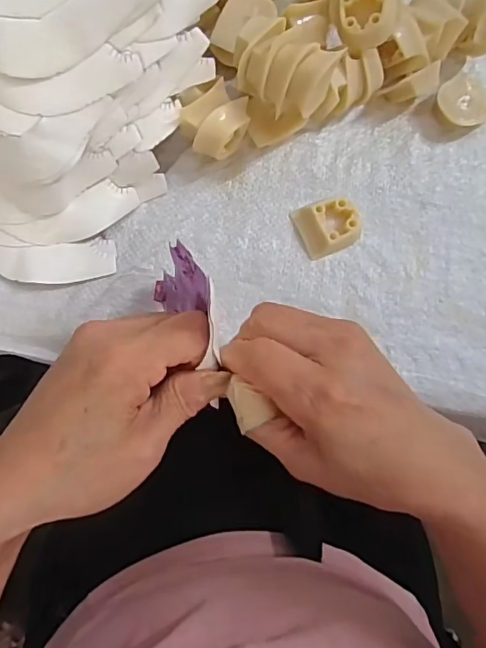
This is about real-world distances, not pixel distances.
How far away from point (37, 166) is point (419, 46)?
0.278m

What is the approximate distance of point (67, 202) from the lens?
326 millimetres

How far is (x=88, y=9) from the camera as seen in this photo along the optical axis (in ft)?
0.835

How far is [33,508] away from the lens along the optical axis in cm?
21.2

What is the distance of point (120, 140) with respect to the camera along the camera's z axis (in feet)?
1.047

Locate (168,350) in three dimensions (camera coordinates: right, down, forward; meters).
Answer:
(-0.033, 0.008, 0.219)

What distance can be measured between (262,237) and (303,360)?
161mm

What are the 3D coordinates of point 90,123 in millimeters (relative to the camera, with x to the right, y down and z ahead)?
(-97, -129, 297)

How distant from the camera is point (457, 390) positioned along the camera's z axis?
1.235 ft

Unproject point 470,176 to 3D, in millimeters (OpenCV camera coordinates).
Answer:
(166, -117, 395)

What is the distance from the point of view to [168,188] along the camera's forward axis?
355 mm

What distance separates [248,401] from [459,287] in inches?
8.46

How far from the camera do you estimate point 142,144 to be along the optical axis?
12.73 inches

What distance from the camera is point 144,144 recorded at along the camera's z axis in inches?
12.75

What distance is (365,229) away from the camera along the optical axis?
379 millimetres
